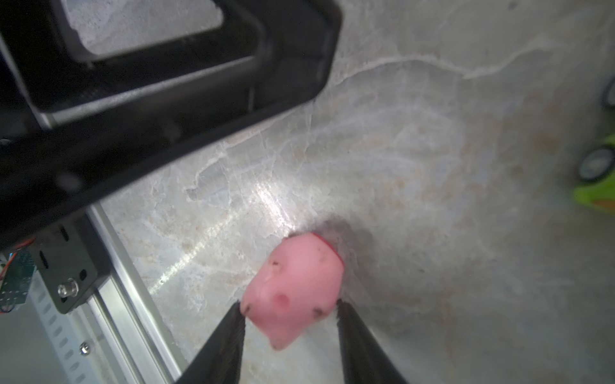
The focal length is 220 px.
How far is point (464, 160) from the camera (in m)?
0.083
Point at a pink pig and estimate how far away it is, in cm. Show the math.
Location: (291, 293)
Edges: (253, 323), (335, 251)
Size in pixels = √((335 - 253)² + (323 - 251)²) = 109 px
Physical size ≈ 4.2 cm
Depth = focal length · physical size / size in pixels = 220 · 4.2 / 109 = 8.5 cm
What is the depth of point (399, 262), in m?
0.094
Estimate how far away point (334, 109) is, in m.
0.098
